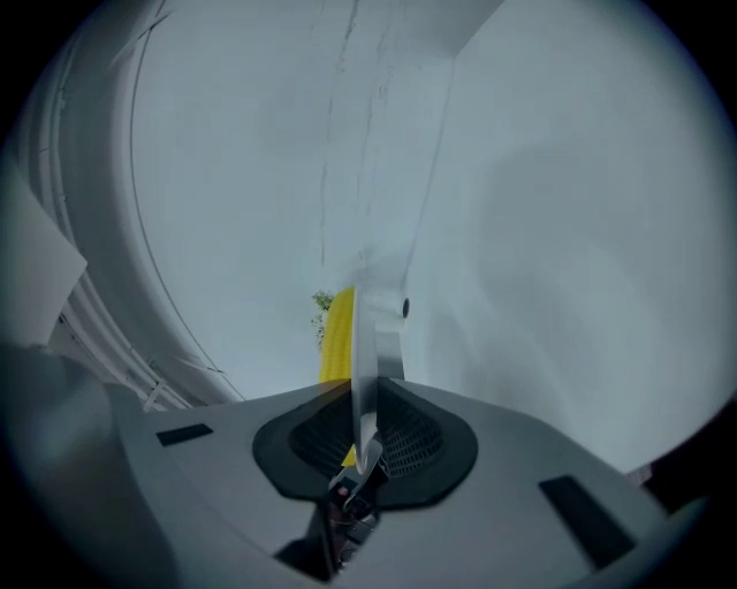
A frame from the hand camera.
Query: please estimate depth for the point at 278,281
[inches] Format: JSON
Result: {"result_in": 26.9}
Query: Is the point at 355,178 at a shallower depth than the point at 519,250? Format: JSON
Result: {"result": false}
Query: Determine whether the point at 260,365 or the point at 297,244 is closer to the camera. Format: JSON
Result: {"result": "point at 297,244"}
